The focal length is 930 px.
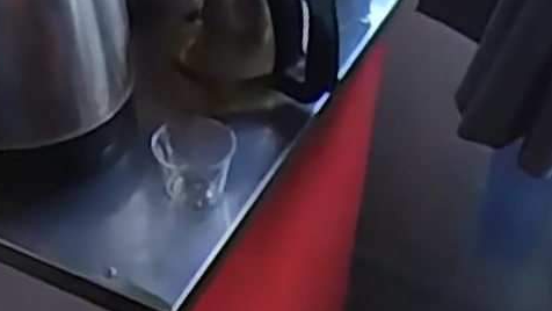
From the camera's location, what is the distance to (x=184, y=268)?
0.585 m

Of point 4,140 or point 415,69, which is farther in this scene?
point 415,69

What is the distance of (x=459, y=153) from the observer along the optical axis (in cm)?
124.7

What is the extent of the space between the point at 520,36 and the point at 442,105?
0.483 meters

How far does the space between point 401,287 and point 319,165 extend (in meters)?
0.297

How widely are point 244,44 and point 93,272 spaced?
22.5 cm

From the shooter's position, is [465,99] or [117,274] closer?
[117,274]

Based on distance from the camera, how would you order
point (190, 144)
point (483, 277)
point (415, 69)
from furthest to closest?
point (483, 277)
point (415, 69)
point (190, 144)

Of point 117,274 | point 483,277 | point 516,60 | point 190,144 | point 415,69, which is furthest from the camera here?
point 483,277

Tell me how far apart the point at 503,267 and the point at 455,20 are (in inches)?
26.67

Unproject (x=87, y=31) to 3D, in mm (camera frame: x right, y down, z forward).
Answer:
(-123, -81, 598)

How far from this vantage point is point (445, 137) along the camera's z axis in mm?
1235

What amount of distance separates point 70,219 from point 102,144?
0.064 m

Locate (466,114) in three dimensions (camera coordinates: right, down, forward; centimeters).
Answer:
(14.6, -3.2, 73.0)

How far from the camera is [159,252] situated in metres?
0.598

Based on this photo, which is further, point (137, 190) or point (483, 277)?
point (483, 277)

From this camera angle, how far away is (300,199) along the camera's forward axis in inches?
49.63

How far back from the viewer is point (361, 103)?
4.011ft

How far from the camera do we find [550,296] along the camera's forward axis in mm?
1374

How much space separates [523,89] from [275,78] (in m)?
0.189

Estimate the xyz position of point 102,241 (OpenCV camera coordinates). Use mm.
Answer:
(-115, 57, 608)

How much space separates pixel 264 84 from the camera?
0.692 m

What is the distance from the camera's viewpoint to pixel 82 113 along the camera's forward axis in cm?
61.6
